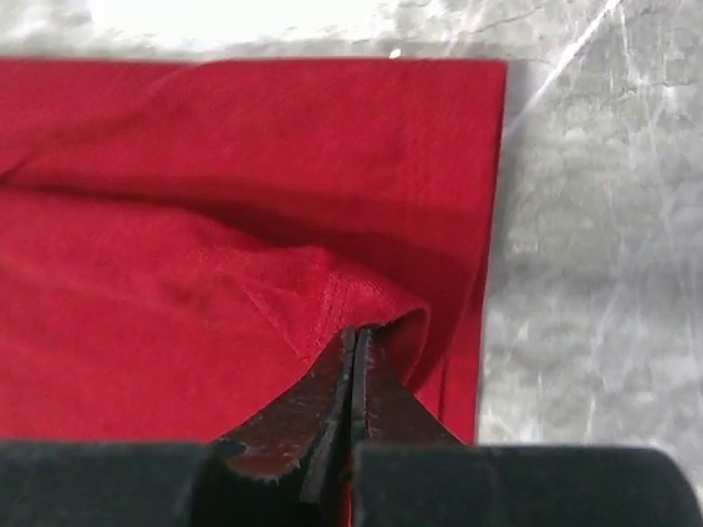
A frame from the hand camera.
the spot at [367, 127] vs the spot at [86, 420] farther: The spot at [86, 420]
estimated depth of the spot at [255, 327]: 8 inches
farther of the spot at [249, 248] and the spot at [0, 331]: The spot at [0, 331]
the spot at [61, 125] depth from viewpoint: 8 inches
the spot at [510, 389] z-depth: 7 inches
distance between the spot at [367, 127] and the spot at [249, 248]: 2 inches
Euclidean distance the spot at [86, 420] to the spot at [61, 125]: 5 inches
